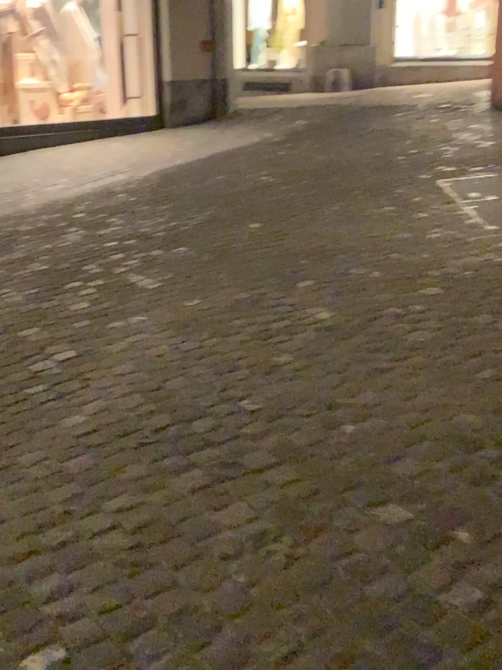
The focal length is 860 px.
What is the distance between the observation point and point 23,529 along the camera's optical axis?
2.39 m

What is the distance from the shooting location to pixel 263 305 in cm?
392

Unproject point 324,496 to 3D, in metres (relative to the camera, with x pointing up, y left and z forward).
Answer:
(-0.44, -0.20, 2.40)

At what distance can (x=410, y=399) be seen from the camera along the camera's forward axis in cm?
289

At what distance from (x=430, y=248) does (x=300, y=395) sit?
1798mm

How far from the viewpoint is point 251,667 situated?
1824 mm

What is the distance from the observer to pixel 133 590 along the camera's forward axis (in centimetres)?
210

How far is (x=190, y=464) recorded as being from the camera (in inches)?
104

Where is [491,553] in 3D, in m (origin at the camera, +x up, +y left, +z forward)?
(-0.52, -0.57, 2.08)

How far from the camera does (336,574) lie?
2.08m

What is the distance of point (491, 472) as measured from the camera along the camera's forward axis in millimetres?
2412

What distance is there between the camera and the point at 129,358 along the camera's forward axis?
11.5ft

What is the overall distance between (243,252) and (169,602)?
2939mm

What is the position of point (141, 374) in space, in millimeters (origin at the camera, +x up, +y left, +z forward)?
(-151, 421, 3326)
